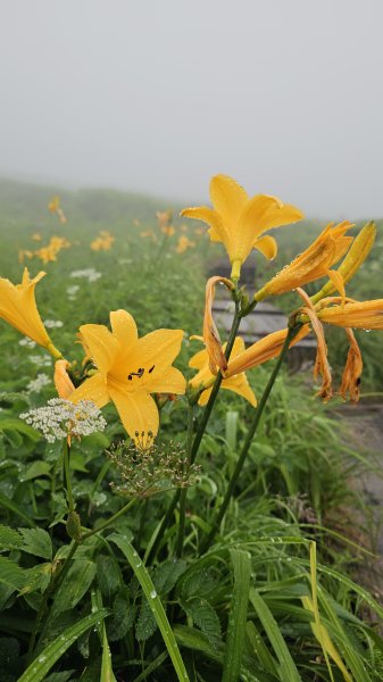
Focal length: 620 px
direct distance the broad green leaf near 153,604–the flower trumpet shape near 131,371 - 17 cm
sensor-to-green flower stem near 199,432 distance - 48 cm
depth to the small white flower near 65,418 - 41 cm
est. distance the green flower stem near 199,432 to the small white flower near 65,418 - 11 cm
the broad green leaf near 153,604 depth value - 44 cm
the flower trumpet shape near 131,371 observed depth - 46 cm
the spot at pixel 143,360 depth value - 45 cm
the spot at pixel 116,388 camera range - 45 cm
